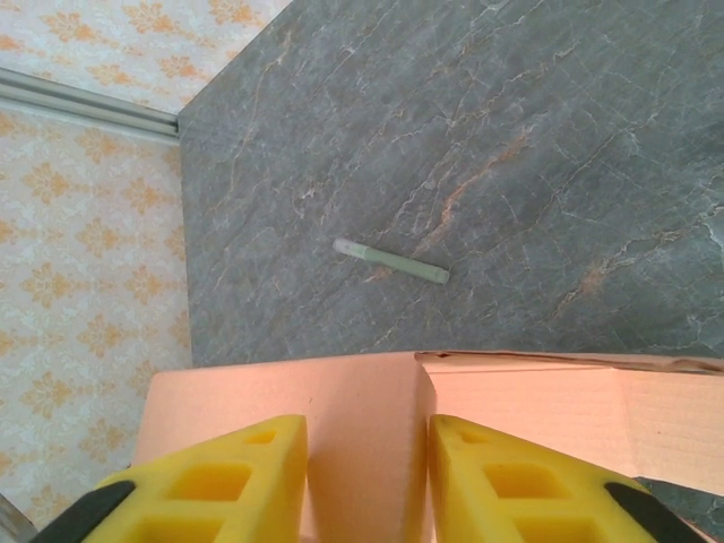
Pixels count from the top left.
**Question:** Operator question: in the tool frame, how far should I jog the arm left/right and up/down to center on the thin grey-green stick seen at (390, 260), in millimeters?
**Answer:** right by 19 millimeters, then down by 79 millimeters

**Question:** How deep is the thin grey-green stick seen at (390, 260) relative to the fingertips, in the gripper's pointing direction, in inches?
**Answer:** 10.1 inches

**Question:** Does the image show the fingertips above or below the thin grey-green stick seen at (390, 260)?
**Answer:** below

